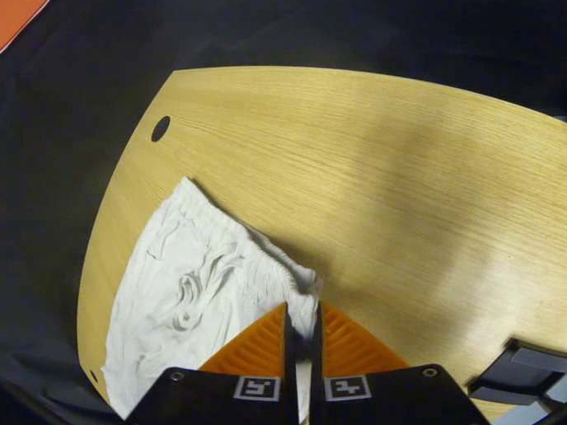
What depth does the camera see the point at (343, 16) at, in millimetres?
426 millimetres
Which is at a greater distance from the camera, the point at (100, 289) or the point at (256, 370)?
the point at (100, 289)
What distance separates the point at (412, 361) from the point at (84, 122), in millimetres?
607 millimetres
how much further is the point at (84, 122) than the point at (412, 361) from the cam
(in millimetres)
226 millimetres
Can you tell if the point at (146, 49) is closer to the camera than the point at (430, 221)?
no
